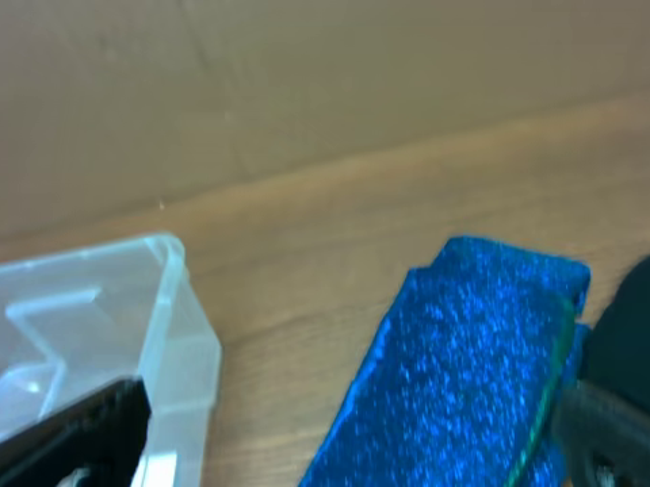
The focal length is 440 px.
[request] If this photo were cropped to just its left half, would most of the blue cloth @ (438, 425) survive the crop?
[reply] No
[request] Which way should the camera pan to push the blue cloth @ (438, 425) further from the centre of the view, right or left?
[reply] Left
